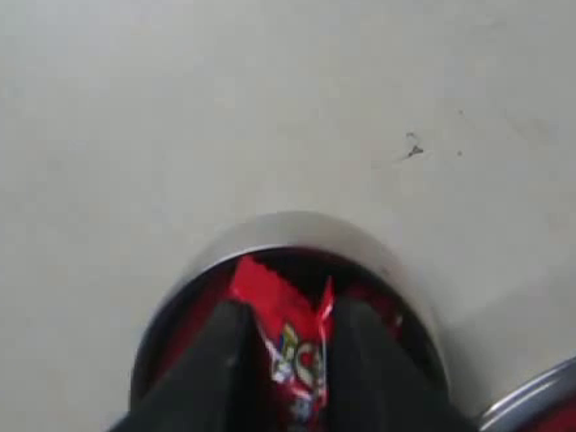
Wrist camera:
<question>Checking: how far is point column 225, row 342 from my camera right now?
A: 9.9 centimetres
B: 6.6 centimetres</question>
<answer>A</answer>
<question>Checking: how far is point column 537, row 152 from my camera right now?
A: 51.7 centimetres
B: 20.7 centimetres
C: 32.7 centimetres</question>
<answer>B</answer>
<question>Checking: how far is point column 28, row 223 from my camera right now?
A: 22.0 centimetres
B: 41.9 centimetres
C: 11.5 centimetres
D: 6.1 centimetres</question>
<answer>A</answer>
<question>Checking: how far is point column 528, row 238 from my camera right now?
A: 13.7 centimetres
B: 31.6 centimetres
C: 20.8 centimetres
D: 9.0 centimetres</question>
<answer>C</answer>
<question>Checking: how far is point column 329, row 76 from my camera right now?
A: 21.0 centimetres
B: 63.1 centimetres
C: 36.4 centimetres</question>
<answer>A</answer>
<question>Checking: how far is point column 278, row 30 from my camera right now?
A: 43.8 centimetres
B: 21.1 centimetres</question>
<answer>B</answer>
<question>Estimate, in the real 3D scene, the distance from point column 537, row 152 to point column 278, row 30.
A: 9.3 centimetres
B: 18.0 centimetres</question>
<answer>A</answer>
